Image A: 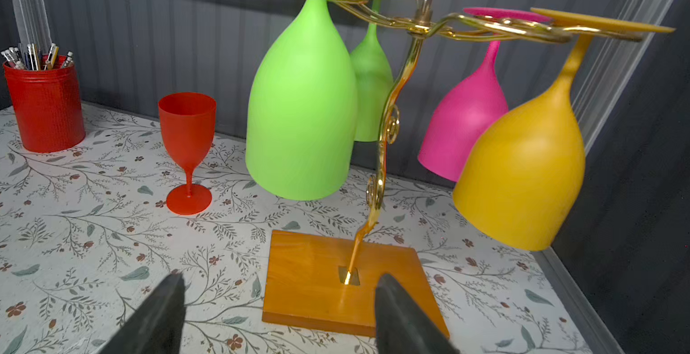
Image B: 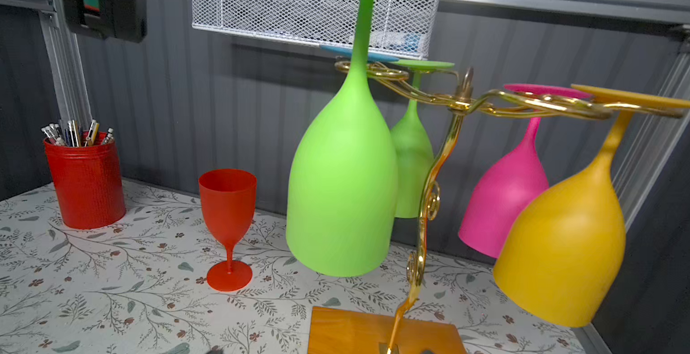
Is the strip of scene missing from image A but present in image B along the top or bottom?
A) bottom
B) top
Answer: B)
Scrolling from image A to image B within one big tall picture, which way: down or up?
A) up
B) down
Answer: A)
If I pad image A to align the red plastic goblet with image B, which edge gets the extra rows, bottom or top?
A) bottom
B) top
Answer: B)
